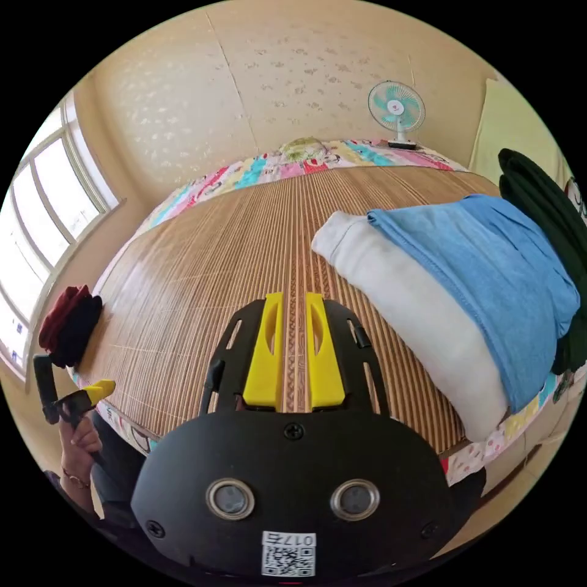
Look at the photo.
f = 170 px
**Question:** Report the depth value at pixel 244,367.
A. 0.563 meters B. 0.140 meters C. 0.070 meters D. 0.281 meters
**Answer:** C

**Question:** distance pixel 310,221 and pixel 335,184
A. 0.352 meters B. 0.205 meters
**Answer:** B

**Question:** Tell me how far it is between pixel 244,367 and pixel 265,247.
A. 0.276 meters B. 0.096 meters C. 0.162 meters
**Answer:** A

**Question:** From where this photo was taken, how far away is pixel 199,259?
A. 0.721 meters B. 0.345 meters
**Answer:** B

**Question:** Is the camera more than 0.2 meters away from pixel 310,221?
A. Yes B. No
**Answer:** A

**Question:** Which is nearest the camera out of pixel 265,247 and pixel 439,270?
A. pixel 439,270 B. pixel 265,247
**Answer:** A

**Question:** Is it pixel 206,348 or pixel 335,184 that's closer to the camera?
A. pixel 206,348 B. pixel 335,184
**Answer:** A

